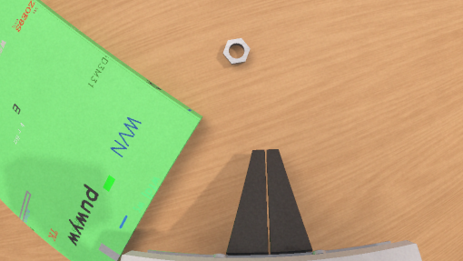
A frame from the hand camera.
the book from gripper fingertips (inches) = 4.4
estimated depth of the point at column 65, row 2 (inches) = 5.3
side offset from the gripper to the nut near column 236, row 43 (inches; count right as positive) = -0.6
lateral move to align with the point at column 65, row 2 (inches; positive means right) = -5.0
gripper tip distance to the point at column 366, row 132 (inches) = 2.7
